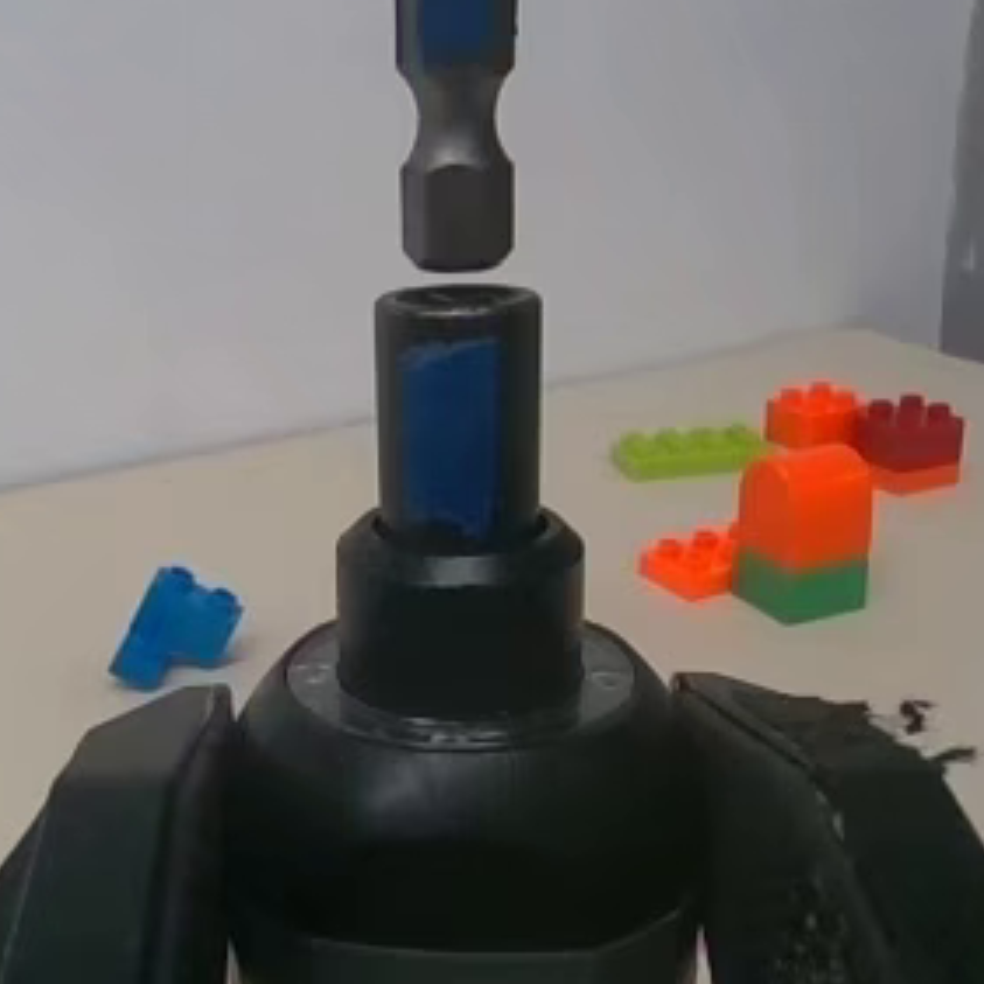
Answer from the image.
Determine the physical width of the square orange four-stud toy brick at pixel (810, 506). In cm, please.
4.1 centimeters.
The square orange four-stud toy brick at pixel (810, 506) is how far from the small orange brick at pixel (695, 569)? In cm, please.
4.9 centimeters.
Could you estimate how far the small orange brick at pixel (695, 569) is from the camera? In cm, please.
48.0 centimeters.
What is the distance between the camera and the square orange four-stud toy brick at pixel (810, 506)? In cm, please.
44.5 centimeters.
